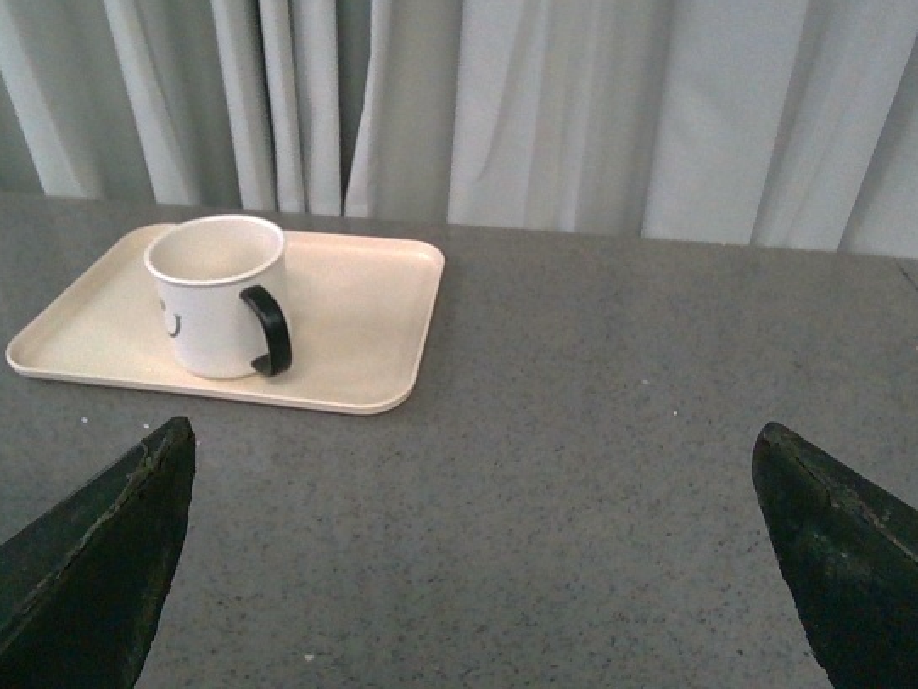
[request] Tell me the along-axis distance from the gripper's tips to the mug. A rough figure will do.
[reply] about 0.37 m
[request] For alignment with the mug, is a rightward move of the end effector required? (yes/no)
[reply] no
